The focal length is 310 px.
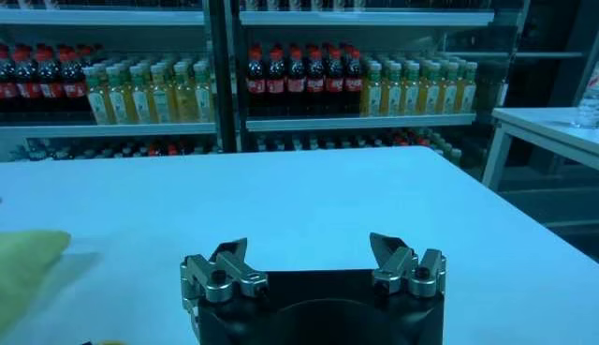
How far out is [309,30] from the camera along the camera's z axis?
993mm
